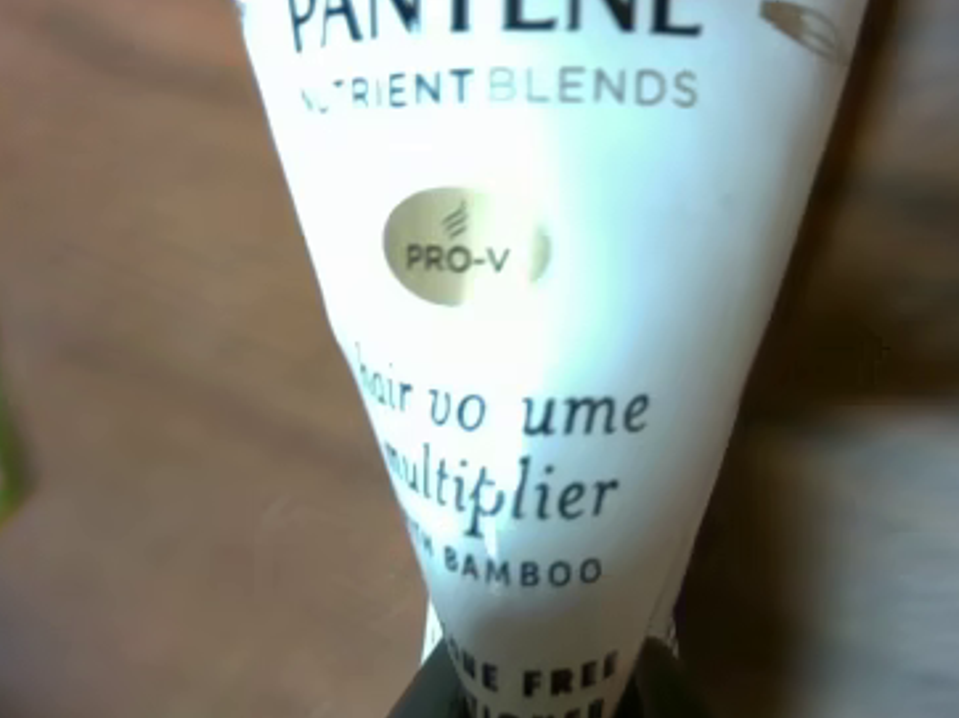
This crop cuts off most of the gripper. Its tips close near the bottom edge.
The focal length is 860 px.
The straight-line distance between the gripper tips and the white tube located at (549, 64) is 6.6 cm.
